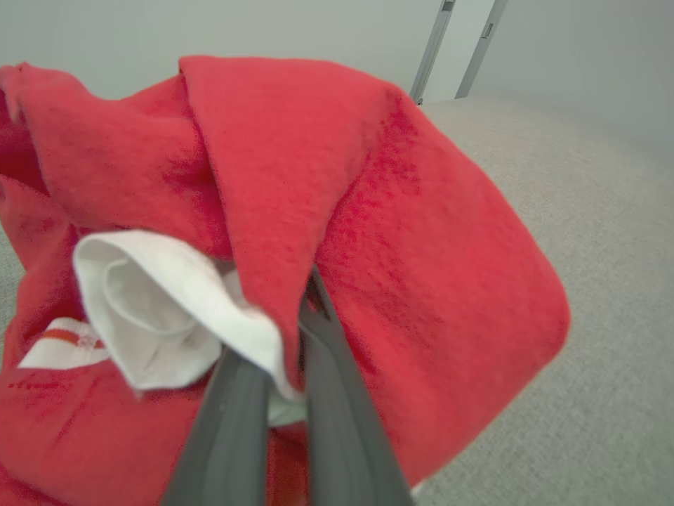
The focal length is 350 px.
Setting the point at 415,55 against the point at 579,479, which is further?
the point at 415,55

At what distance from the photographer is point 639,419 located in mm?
194

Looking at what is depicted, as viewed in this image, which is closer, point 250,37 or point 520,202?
point 520,202

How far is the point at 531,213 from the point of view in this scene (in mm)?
335

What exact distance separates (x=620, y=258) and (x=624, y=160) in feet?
1.048

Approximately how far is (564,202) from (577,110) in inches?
23.67

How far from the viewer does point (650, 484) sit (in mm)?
168

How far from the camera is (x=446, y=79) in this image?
97.2 cm

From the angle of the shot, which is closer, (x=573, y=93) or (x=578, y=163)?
(x=578, y=163)

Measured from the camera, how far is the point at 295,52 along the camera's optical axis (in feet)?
2.143

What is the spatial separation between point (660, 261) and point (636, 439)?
22.3 cm

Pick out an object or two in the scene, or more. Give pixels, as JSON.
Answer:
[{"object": "clothing", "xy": [392, 232]}]

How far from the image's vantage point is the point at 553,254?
0.290m

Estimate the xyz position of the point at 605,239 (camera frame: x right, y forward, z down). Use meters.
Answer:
(0.241, 0.333, -0.012)

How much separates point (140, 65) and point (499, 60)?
82.8cm

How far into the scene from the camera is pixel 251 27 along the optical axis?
1.861 feet

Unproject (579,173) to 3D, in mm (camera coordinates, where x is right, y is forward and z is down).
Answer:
(297, 453, -98)

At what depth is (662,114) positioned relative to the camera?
723 millimetres
